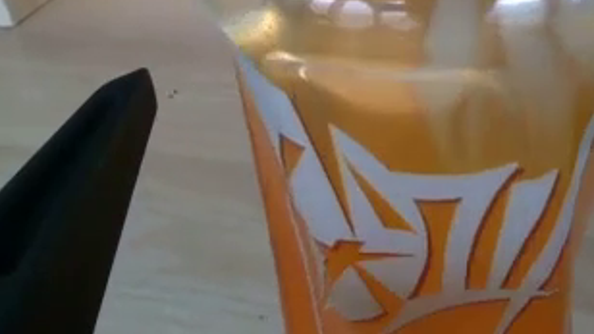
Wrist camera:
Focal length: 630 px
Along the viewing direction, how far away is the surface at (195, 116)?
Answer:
12.1in.
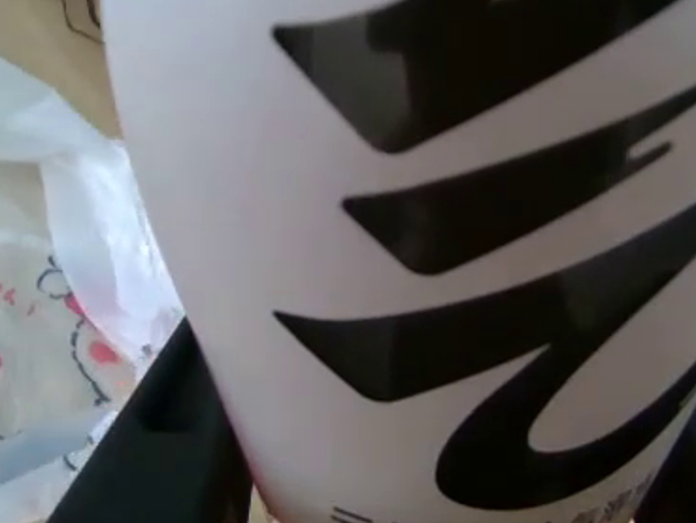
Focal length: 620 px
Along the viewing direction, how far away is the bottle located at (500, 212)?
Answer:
1.9in.
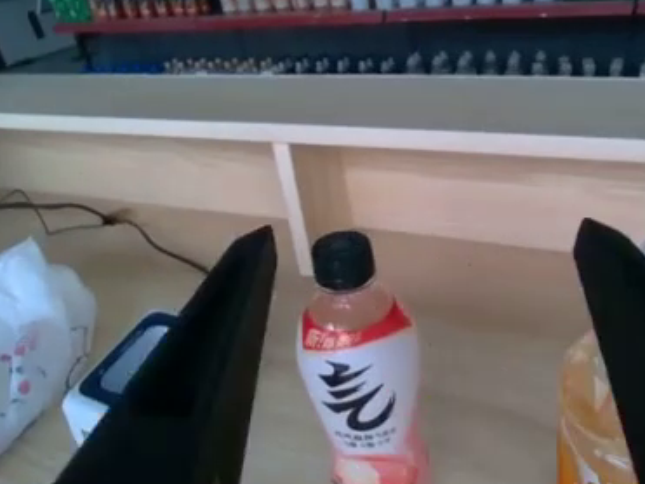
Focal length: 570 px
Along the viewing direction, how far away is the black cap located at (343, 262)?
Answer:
10.2in.
